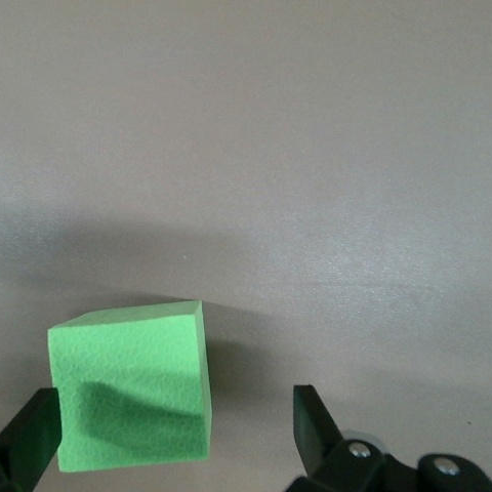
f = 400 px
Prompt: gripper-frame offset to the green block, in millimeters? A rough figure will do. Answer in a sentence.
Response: The move that takes the tool tip to the green block, in its own frame, is 19 millimetres to the left, 10 millimetres up and 5 millimetres back.

